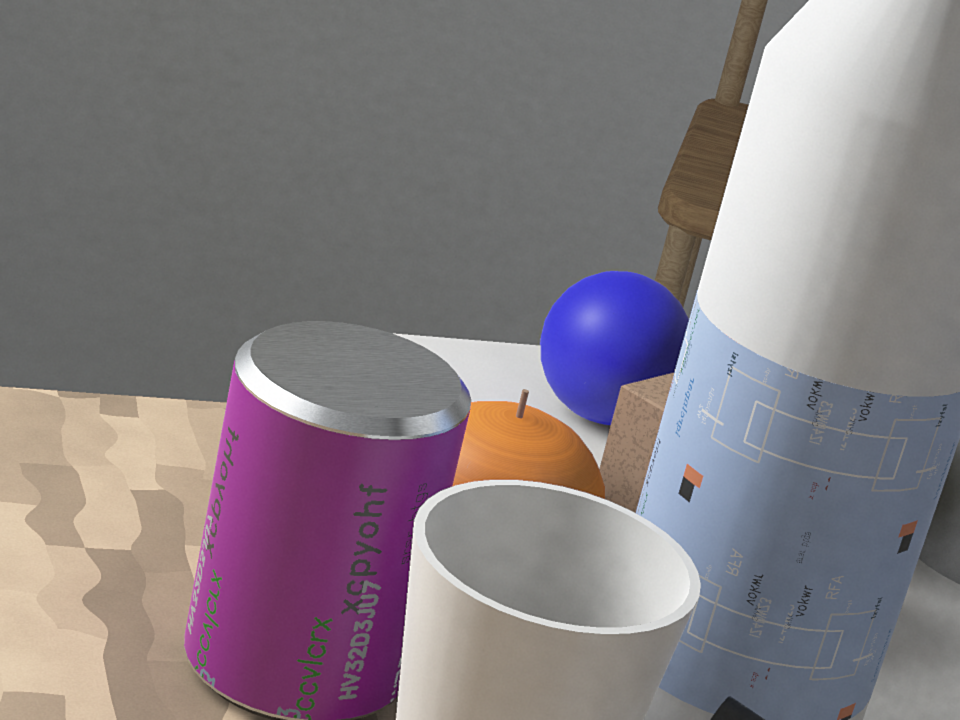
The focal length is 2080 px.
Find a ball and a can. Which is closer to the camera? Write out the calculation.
Ball: at (609, 340), depth ≈ 86.6 cm
Can: at (319, 517), depth ≈ 61.9 cm
Depths: 61.9 < 86.6
Closer: can
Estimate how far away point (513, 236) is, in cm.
314.4
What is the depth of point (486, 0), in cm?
442.8
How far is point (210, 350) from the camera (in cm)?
254.8
